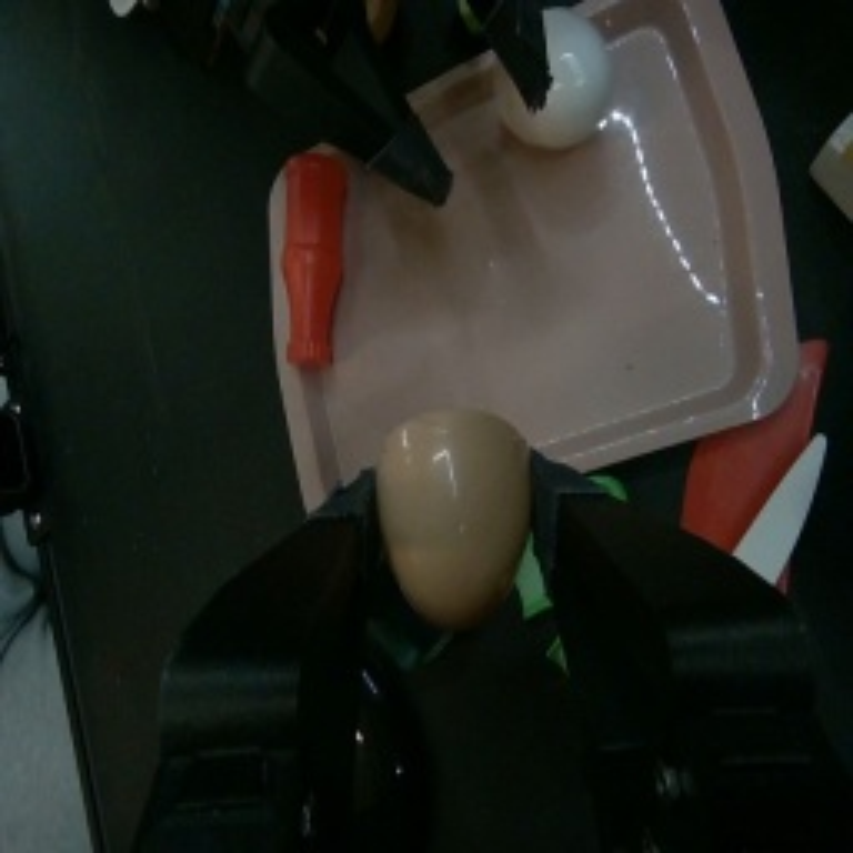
> What width must the gripper clear to close on the red bottle (centimeters)? Return JSON.
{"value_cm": 3.3}
> What is the distance between the camera and the red bottle (centimeters)? Return JSON.
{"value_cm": 30.8}
